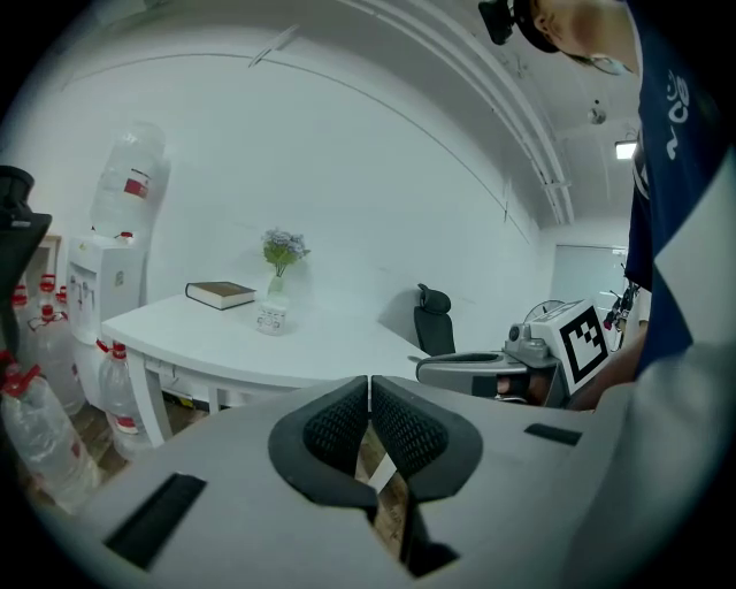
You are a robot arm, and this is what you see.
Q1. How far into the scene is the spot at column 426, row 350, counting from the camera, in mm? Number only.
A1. 857

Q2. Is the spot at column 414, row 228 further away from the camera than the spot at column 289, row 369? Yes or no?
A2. yes

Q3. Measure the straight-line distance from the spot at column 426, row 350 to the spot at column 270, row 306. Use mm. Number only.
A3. 753

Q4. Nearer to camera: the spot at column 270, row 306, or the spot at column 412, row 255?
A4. spot at column 270, row 306

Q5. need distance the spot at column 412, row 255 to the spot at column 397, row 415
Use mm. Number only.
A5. 1113

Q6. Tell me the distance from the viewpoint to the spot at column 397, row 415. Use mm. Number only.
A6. 74

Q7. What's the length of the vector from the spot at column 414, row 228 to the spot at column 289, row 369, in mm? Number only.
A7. 1075

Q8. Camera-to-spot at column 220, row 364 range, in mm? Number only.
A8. 236

